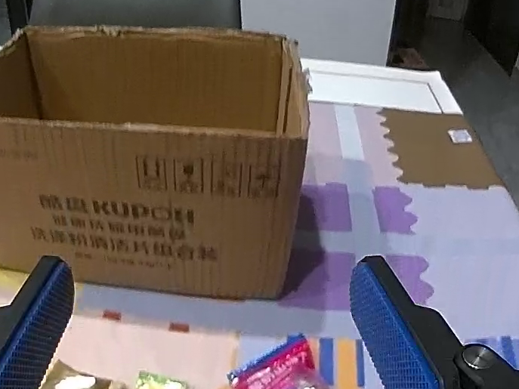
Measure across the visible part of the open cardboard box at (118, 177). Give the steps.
Physical span ≈ 20.7 cm
Edges: (109, 286), (132, 27)
Apparent span = √((132 − 109)² + (286 − 27)²) = 260 px
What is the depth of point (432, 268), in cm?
34.9
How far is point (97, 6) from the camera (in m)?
0.75
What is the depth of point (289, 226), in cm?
28.2
